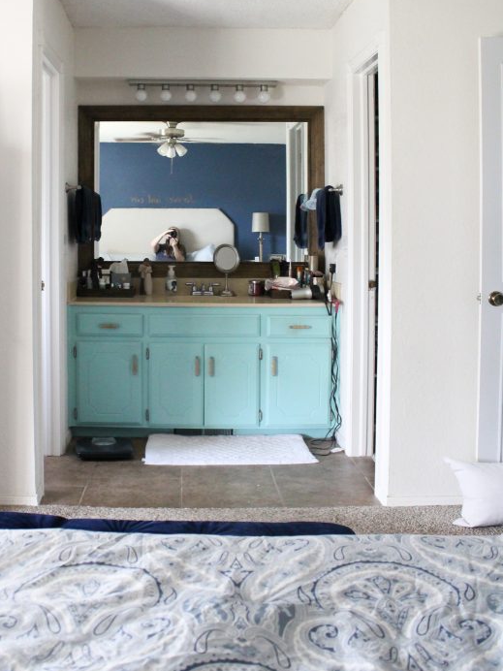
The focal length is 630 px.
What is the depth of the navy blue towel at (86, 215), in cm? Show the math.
Endpoints: (88, 188), (89, 243)
True size: about 34.7 cm
Size in pixels = sqrt((89 - 88)^2 + (243 - 188)^2) = 55 px
Depth = focal length * true size / size in pixels = 630 * 34.7 / 55 = 397.5 cm
